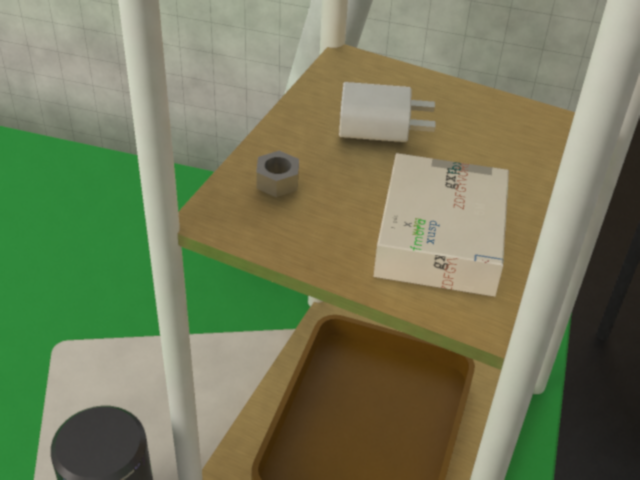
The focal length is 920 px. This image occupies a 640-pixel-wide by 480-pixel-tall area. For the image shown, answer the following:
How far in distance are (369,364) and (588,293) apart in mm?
1427

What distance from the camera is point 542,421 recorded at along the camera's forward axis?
81.9 cm

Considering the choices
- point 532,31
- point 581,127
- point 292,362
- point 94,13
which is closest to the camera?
point 581,127

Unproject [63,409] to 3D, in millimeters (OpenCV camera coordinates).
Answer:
(-224, 148, 805)

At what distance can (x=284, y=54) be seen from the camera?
1.10 meters

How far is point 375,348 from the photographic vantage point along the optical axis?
85.2 centimetres

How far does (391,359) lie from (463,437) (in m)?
0.10

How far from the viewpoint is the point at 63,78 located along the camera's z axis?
1224mm

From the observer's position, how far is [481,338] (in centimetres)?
49.5

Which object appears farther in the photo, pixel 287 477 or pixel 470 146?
pixel 287 477

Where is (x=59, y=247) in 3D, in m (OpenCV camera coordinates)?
(-0.269, 0.008, 0.951)

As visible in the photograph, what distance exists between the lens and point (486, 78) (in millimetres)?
1049

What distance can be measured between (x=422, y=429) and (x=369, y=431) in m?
0.05

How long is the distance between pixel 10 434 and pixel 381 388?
0.32 metres

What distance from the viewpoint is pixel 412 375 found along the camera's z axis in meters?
0.83

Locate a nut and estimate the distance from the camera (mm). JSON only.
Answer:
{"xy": [277, 173], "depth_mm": 586}

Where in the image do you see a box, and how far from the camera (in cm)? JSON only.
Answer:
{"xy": [444, 225], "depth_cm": 51.9}

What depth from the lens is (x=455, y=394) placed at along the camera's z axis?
818 mm

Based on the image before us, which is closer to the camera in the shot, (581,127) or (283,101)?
(581,127)
